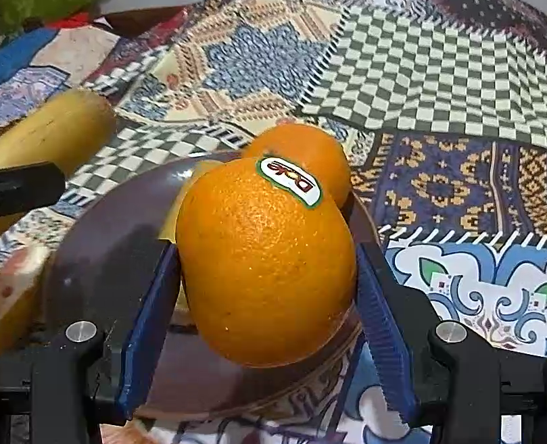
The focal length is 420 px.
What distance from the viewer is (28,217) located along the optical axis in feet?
0.913

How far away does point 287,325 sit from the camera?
0.332 ft

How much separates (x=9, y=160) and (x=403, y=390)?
167mm

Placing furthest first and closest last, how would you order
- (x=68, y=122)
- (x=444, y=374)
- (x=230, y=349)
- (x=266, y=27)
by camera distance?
1. (x=266, y=27)
2. (x=68, y=122)
3. (x=230, y=349)
4. (x=444, y=374)

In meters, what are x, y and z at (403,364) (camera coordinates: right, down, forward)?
(0.024, 0.028, 0.074)

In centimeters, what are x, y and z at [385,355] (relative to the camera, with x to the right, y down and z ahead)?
(2.4, 3.0, 8.6)

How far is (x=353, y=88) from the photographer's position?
0.376m

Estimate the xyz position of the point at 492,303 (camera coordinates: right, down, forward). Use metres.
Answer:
(0.120, 0.049, 0.207)

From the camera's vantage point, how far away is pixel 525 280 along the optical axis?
20.7cm

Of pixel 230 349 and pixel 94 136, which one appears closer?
pixel 230 349

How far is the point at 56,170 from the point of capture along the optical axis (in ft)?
0.523

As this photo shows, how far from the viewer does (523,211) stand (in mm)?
247

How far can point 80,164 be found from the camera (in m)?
0.176

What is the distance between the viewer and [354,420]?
17.3 centimetres

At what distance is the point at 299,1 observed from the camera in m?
0.447

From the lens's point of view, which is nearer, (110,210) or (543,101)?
(110,210)

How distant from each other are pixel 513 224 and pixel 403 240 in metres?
0.073

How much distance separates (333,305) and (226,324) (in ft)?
0.090

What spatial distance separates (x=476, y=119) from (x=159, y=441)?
1.078 ft

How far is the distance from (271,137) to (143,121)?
184 millimetres

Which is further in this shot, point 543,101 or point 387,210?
point 543,101

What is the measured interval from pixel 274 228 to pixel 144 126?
0.987ft

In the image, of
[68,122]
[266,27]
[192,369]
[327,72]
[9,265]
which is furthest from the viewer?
[266,27]
